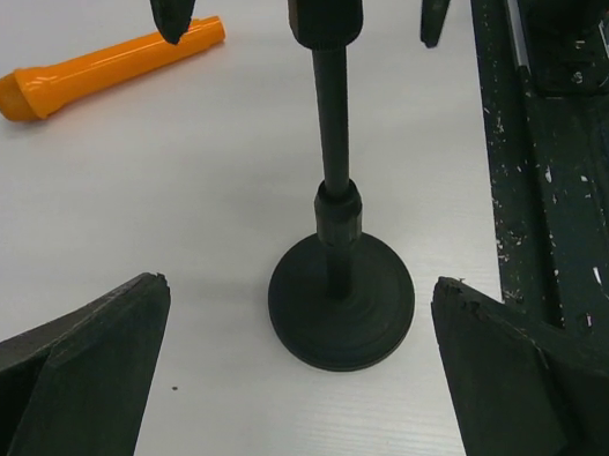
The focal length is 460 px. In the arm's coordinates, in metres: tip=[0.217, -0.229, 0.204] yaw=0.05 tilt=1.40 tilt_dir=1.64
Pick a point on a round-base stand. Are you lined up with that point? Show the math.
Round-base stand: pixel (338, 335)
Where the gripper would land if lowered vertically: (331, 392)
Offset right in the image ≈ 0.006 m
Offset up in the image ≈ 0.038 m
Image right, in the arm's axes = (cos(yaw), sin(yaw)) = (cos(0.05), sin(0.05)) = (0.999, 0.050)
Image up, in the arm's axes = (-sin(yaw), cos(yaw)) = (-0.050, 0.999)
Move = offset right × image right + offset up × image up = 0.006 × (0.999, 0.050) + 0.038 × (-0.050, 0.999) = (0.004, 0.038) m
Goal = tip + move = (0.217, -0.229) + (0.004, 0.038) = (0.221, -0.191) m
Distance to move = √(0.004² + 0.038²) = 0.038 m
Lined up (within 0.02 m)? 0.038 ≥ 0.02, so no
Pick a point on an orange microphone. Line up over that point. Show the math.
Orange microphone: pixel (27, 95)
Where the gripper would land if lowered vertically: (331, 392)
Offset right in the image ≈ -0.275 m
Offset up in the image ≈ 0.262 m
Image right, in the arm's axes = (cos(yaw), sin(yaw)) = (cos(0.05), sin(0.05)) = (0.999, 0.050)
Image up, in the arm's axes = (-sin(yaw), cos(yaw)) = (-0.050, 0.999)
Move = offset right × image right + offset up × image up = -0.275 × (0.999, 0.050) + 0.262 × (-0.050, 0.999) = (-0.288, 0.248) m
Goal = tip + move = (0.217, -0.229) + (-0.288, 0.248) = (-0.071, 0.019) m
Distance to move = √((-0.288)² + 0.248²) = 0.380 m
Lined up to begin with (within 0.02 m)? 0.380 ≥ 0.02, so no
